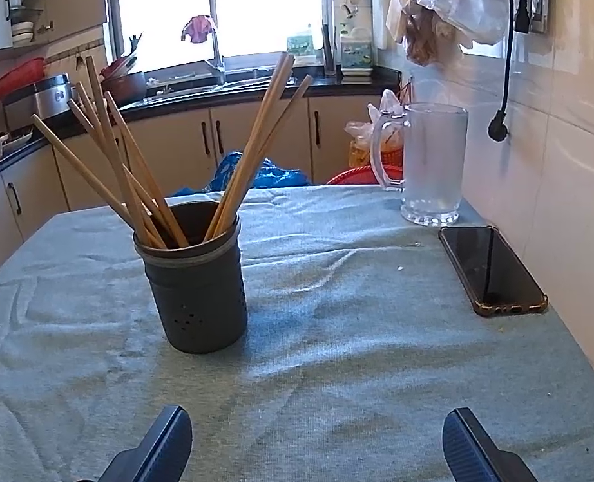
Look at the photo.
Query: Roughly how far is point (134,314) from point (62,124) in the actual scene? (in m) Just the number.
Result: 1.544
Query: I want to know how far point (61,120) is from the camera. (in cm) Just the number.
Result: 147.9
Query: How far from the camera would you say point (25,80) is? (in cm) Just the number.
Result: 154.3
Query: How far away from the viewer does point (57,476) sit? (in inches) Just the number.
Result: 7.9
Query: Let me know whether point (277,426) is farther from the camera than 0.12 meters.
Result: yes
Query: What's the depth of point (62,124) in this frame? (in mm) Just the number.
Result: 1479
